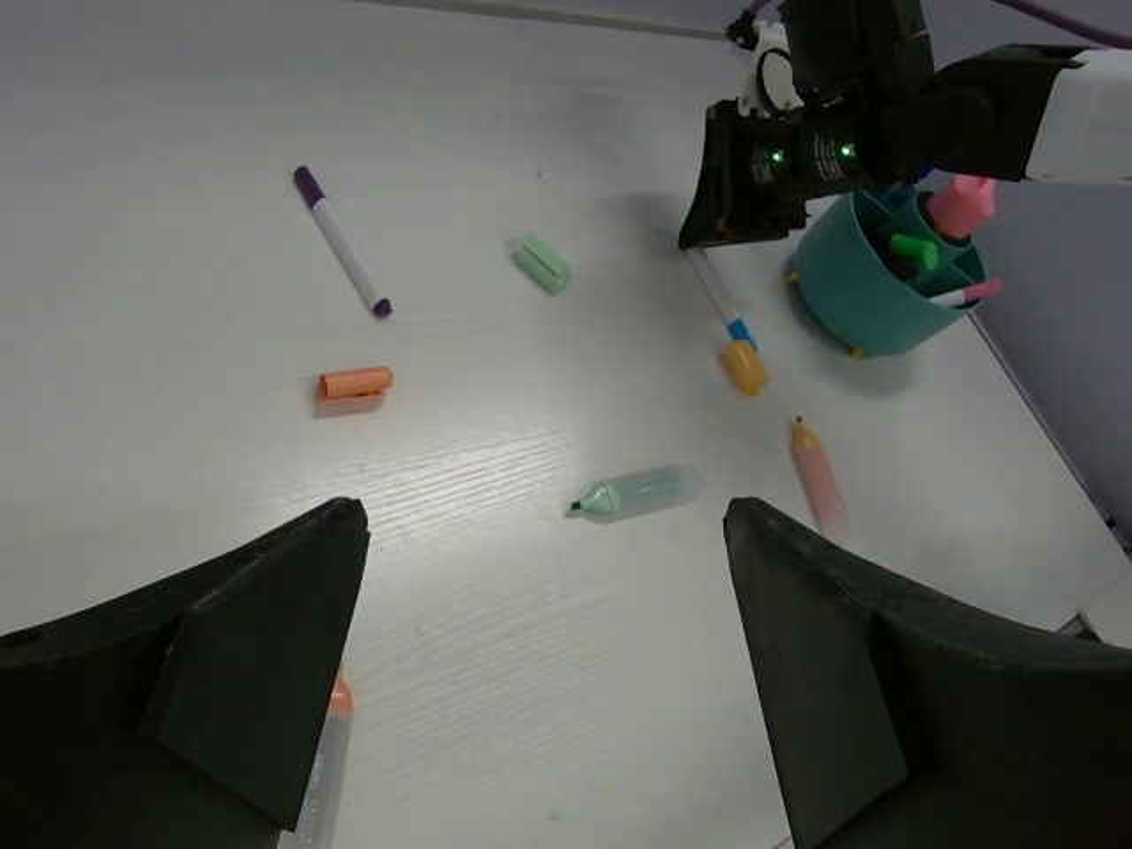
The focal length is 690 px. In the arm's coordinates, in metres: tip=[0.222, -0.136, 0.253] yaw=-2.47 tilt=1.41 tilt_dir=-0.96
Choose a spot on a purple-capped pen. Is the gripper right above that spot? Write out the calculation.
Purple-capped pen: pixel (312, 193)
Where the gripper would land: (374, 688)
Offset right in the image ≈ -0.083 m
Offset up in the image ≈ 0.306 m
Image right, in the arm's axes = (cos(yaw), sin(yaw)) = (cos(-2.47), sin(-2.47)) = (-0.783, -0.622)
Image up, in the arm's axes = (-sin(yaw), cos(yaw)) = (0.622, -0.783)
Move = offset right × image right + offset up × image up = -0.083 × (-0.783, -0.622) + 0.306 × (0.622, -0.783) = (0.255, -0.188) m
Target = tip + move = (0.222, -0.136) + (0.255, -0.188) = (0.477, -0.324) m
Length of the move = √(0.255² + (-0.188)²) = 0.317 m
Lined up (within 0.02 m)? 0.317 ≥ 0.02, so no
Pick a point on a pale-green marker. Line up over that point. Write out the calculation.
Pale-green marker: pixel (665, 487)
Where the gripper would land: (374, 688)
Offset right in the image ≈ 0.173 m
Offset up in the image ≈ 0.139 m
Image right, in the arm's axes = (cos(yaw), sin(yaw)) = (cos(-2.47), sin(-2.47)) = (-0.783, -0.622)
Image up, in the arm's axes = (-sin(yaw), cos(yaw)) = (0.622, -0.783)
Move = offset right × image right + offset up × image up = 0.173 × (-0.783, -0.622) + 0.139 × (0.622, -0.783) = (-0.049, -0.216) m
Target = tip + move = (0.222, -0.136) + (-0.049, -0.216) = (0.173, -0.352) m
Length of the move = √((-0.049)² + (-0.216)²) = 0.221 m
Already lined up (within 0.02 m)? 0.221 ≥ 0.02, so no
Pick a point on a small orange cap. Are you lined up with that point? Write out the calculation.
Small orange cap: pixel (356, 384)
Where the gripper would land: (374, 688)
Offset right in the image ≈ -0.034 m
Offset up in the image ≈ 0.163 m
Image right, in the arm's axes = (cos(yaw), sin(yaw)) = (cos(-2.47), sin(-2.47)) = (-0.783, -0.622)
Image up, in the arm's axes = (-sin(yaw), cos(yaw)) = (0.622, -0.783)
Move = offset right × image right + offset up × image up = -0.034 × (-0.783, -0.622) + 0.163 × (0.622, -0.783) = (0.128, -0.106) m
Target = tip + move = (0.222, -0.136) + (0.128, -0.106) = (0.350, -0.242) m
Length of the move = √(0.128² + (-0.106)²) = 0.166 m
Lined up (within 0.02 m)? 0.166 ≥ 0.02, so no
